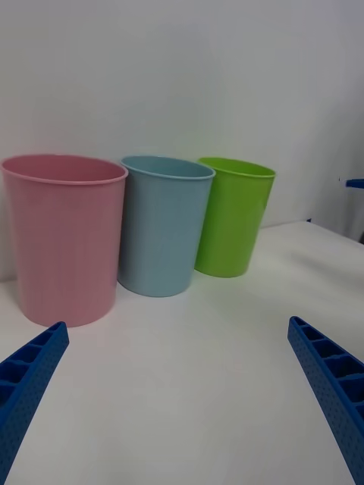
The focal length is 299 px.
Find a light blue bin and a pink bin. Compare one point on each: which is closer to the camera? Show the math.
Light blue bin: pixel (164, 223), depth ≈ 47.8 cm
Pink bin: pixel (65, 235), depth ≈ 38.2 cm
Compare the depths: 38.2 < 47.8
Closer to the camera: pink bin
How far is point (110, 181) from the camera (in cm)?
38.5
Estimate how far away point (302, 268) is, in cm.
71.5
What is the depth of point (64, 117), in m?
0.479
